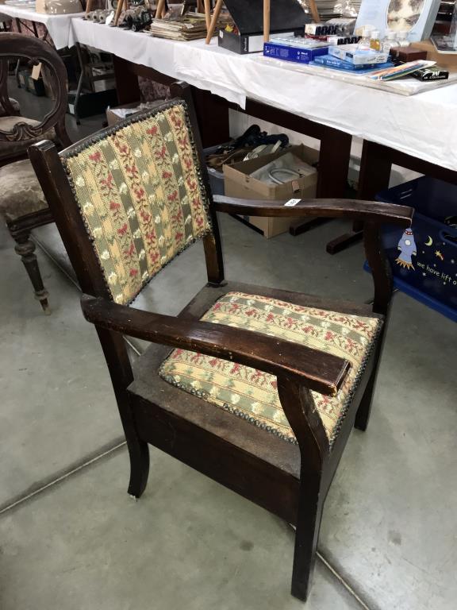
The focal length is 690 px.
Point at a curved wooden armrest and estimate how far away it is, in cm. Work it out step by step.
Position in the image: (224, 345)
Edge pixels: (81, 304), (345, 376)
Apparent span = √((345 − 81)² + (376 − 304)²) = 274 px
Actual span ≈ 43.9 cm
Depth = focal length × actual span / apparent span = 690 × 43.9 / 274 = 110.6 cm
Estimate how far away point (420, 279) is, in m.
2.144
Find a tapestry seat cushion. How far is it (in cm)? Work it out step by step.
Position in the image: (261, 384)
Edge pixels: (161, 376), (372, 346)
Apparent span = √((372 − 161)² + (376 − 346)²) = 213 px
Actual span ≈ 42.3 cm
Depth = focal length × actual span / apparent span = 690 × 42.3 / 213 = 137.0 cm
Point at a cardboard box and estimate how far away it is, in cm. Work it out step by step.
Position in the image: (270, 191)
Edge pixels: (228, 196), (316, 173)
Apparent span = √((316 − 228)² + (196 − 173)²) = 91 px
Actual span ≈ 35.2 cm
Depth = focal length × actual span / apparent span = 690 × 35.2 / 91 = 266.9 cm
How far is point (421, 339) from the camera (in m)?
2.065
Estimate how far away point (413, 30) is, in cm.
188.2
